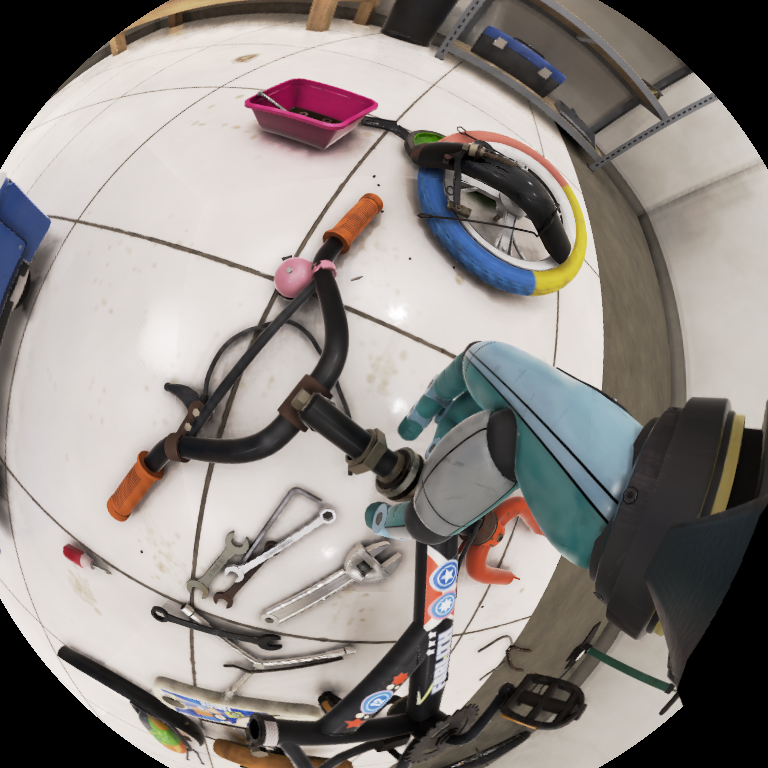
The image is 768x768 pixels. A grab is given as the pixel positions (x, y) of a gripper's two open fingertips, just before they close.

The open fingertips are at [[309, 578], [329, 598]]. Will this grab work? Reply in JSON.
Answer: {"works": true}

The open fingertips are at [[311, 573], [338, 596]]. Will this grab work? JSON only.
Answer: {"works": true}

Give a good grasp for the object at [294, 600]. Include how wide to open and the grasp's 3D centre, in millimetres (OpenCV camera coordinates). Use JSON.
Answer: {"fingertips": [[312, 574], [333, 599]], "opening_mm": 46, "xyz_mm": [-68, 226, 229]}

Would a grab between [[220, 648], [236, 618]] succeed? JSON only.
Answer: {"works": true}

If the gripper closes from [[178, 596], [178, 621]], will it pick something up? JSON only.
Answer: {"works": false, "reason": "off_balance"}

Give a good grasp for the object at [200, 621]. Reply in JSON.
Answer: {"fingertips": [[236, 623], [237, 655]]}

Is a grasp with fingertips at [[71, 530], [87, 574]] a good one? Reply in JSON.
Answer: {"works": true}

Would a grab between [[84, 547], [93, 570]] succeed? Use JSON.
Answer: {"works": true}

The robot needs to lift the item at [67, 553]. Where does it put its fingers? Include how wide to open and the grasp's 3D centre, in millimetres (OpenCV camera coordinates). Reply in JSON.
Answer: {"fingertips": [[78, 536], [89, 573]], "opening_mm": 58, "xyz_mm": [-385, 220, 121]}

